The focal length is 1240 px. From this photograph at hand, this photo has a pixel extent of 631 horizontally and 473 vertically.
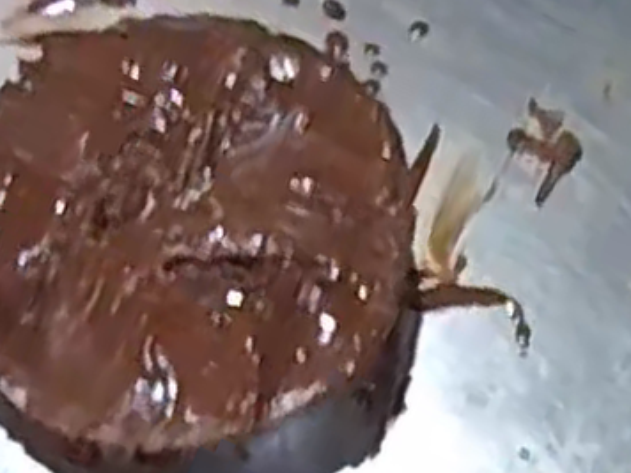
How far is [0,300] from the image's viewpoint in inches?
18.46

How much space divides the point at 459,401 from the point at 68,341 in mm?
163

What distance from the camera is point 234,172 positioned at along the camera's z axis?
48.1 cm

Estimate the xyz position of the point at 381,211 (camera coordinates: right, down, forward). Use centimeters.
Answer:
(2.5, -1.0, 47.3)

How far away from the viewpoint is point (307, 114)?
49.5 centimetres

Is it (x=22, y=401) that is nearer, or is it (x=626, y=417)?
(x=22, y=401)

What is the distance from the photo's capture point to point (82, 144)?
1.608ft

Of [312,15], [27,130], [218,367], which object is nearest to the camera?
[218,367]

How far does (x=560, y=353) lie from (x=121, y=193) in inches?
7.71

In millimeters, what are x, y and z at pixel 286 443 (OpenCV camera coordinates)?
(-12, 84, 502)

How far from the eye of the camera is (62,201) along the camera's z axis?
0.486 metres

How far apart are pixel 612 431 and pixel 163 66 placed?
23.5 cm

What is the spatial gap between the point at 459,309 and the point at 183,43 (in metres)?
0.162

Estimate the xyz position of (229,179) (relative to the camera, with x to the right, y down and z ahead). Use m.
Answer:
(-0.034, -0.022, 0.479)

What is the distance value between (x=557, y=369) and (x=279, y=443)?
0.121m

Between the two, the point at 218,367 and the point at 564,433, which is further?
the point at 564,433

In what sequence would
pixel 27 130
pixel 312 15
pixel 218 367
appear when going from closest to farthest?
pixel 218 367 → pixel 27 130 → pixel 312 15

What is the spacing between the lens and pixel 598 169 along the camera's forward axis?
1.857 feet

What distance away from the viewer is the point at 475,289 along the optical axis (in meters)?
0.535

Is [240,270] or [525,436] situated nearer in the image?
[240,270]

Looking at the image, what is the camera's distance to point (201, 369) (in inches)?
17.75

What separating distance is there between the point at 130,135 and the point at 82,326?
7.9 cm

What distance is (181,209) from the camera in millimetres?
472
